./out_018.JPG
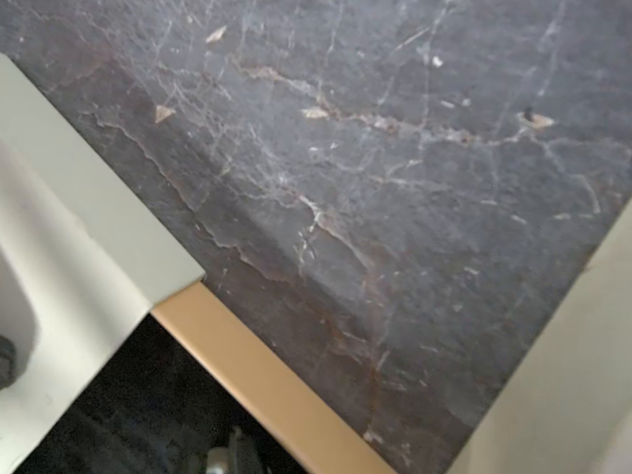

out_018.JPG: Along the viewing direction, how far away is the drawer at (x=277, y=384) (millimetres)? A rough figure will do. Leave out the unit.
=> 106
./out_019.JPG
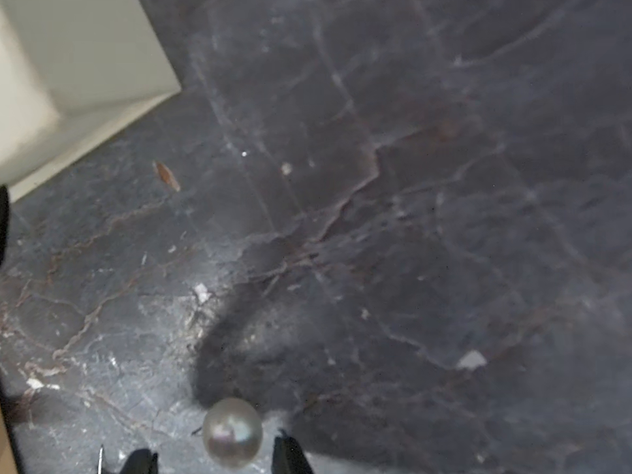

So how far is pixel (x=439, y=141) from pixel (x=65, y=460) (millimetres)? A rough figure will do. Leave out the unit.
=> 131
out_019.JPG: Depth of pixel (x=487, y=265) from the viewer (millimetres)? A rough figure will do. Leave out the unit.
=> 84
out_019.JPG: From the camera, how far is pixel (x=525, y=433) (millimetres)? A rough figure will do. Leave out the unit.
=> 94
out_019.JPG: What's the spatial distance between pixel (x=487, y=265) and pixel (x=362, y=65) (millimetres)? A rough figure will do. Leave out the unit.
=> 38
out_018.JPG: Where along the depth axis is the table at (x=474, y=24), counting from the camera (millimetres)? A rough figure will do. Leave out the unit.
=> 110
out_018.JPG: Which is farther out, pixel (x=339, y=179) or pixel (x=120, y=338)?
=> pixel (x=339, y=179)
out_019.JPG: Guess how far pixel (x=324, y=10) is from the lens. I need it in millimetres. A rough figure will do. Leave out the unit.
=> 72
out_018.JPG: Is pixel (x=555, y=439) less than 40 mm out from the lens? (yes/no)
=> No.
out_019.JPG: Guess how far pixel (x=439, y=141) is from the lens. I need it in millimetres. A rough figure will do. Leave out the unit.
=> 77
